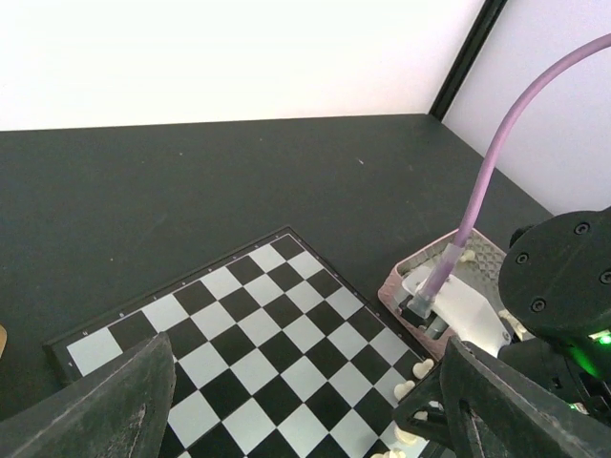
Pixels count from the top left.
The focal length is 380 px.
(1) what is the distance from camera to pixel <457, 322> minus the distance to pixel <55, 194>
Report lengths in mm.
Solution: -207
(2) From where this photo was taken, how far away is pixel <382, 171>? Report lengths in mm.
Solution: 651
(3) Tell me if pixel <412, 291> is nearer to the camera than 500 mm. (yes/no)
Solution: Yes
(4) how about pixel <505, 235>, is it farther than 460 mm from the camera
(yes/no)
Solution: Yes
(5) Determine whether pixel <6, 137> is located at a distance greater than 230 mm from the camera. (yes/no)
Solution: Yes
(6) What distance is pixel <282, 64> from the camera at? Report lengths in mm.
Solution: 648
